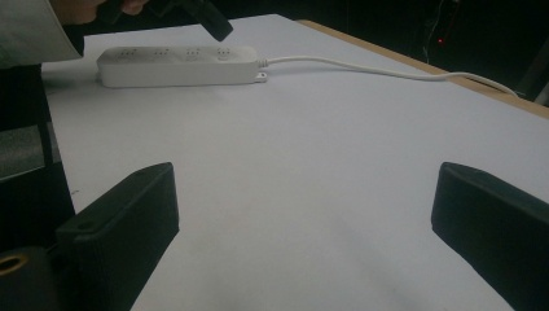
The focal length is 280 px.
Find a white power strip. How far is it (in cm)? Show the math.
Position in the image: (140, 66)
Endpoints: (99, 67), (257, 63)
Size in the image = √((257 - 99)² + (67 - 63)²) = 158 px
Physical size ≈ 19.6 cm
Distance = focal length × physical size / size in the image = 280 × 19.6 / 158 = 34.7 cm
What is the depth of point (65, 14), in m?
0.324
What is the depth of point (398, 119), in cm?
33.9
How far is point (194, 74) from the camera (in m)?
0.368
